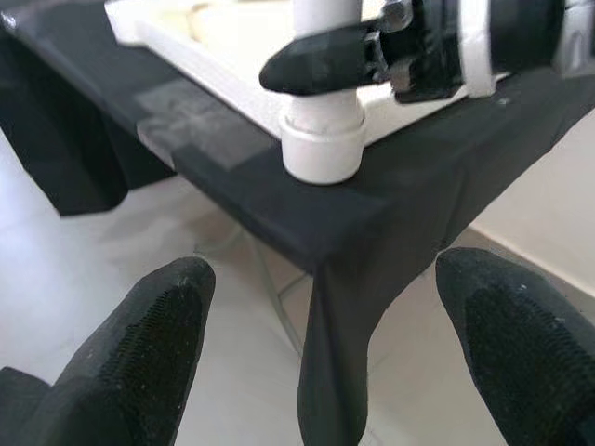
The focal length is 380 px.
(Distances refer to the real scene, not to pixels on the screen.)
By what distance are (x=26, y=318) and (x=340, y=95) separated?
3.167 feet

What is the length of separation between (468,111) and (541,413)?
32.4cm

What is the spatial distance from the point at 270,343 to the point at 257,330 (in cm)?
4.2

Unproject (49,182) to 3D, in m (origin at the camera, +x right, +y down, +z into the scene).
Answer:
(-0.566, -0.093, 0.841)

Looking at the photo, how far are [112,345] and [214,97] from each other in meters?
0.310

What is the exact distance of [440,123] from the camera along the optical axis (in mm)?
320

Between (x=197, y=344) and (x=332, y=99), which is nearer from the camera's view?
(x=197, y=344)

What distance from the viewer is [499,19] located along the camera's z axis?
0.491 feet

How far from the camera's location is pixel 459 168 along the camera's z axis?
289 mm

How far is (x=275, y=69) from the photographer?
0.213 meters

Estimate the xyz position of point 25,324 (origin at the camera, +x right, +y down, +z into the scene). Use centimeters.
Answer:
(-62.8, 23.2, 85.1)

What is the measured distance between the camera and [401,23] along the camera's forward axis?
0.172 m

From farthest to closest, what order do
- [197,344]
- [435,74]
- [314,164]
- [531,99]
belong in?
[531,99]
[314,164]
[435,74]
[197,344]

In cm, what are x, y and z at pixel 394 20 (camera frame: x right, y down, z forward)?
(4.4, -9.5, 17.3)

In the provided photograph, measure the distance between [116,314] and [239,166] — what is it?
20.7cm

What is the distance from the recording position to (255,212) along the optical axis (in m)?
0.239

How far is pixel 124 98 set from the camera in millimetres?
339

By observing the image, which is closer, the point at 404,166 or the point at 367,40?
the point at 367,40

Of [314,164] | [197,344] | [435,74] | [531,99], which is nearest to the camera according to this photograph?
[197,344]

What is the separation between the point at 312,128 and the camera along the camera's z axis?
228 millimetres

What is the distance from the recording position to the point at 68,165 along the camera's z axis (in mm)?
800

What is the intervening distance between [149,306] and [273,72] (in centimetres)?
17.6

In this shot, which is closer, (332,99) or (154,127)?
(332,99)
